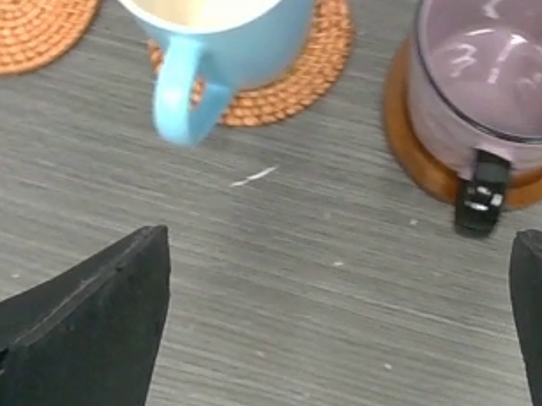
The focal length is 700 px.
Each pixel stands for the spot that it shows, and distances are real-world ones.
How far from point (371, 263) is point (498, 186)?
0.099 m

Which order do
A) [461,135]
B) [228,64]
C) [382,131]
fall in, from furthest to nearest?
[382,131] > [228,64] > [461,135]

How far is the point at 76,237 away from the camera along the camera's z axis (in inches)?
14.17

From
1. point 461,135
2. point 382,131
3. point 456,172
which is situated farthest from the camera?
point 382,131

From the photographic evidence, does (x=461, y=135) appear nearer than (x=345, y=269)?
Yes

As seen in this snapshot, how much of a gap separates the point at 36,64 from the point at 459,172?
8.89 inches

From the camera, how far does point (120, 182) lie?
14.27 inches

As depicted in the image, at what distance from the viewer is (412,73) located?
280 mm

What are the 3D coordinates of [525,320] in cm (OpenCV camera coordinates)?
(5.1, 2.4, 13.5)

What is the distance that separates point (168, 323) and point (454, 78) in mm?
187

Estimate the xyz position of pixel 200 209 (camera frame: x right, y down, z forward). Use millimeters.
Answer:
(-35, 3, 355)

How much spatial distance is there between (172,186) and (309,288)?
8.7 centimetres

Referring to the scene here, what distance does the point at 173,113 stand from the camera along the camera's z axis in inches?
10.25

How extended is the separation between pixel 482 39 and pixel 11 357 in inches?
11.87

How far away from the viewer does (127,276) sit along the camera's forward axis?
0.420ft

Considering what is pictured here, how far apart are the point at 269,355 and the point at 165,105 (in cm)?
14.0

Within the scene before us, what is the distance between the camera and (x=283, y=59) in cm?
31.8

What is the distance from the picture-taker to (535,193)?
326mm

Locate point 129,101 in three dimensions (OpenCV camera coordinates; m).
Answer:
(-0.073, -0.053, 0.370)

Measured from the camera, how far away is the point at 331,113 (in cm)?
35.6

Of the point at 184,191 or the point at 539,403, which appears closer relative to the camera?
the point at 539,403

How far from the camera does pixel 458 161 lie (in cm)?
29.8

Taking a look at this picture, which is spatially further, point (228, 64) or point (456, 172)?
point (456, 172)
